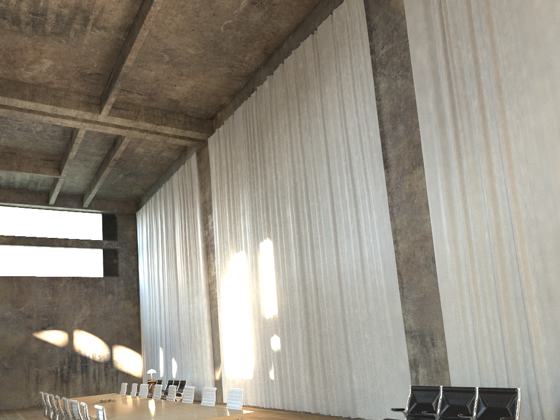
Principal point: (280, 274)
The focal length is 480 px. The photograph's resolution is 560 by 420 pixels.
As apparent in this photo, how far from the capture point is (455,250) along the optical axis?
763cm

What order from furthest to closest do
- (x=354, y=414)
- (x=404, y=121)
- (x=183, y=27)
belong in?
(x=183, y=27)
(x=354, y=414)
(x=404, y=121)

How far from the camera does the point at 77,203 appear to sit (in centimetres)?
2233

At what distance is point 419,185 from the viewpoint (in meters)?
8.49

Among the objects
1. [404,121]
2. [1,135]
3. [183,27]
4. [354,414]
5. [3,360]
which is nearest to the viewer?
[404,121]

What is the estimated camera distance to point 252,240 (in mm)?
13219

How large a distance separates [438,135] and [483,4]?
1953 mm

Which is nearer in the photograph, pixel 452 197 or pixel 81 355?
pixel 452 197

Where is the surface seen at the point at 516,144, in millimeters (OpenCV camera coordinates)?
(3339, -1848, 6785)

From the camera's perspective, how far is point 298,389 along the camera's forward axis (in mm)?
11257

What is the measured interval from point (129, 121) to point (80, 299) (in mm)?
10353

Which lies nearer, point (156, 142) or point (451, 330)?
point (451, 330)

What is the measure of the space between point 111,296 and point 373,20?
17503 millimetres

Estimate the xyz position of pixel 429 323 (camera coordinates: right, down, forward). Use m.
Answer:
(2.57, 0.83, 8.26)

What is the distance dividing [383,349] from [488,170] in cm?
366

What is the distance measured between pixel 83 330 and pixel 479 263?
19029mm

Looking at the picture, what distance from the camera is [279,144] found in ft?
40.0

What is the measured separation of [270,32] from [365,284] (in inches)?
276

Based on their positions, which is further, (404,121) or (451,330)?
(404,121)

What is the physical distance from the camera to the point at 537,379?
643cm

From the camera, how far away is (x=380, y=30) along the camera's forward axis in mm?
9380

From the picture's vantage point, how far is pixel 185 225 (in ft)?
58.3

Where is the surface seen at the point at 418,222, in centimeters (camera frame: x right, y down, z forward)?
(245, -92, 851)
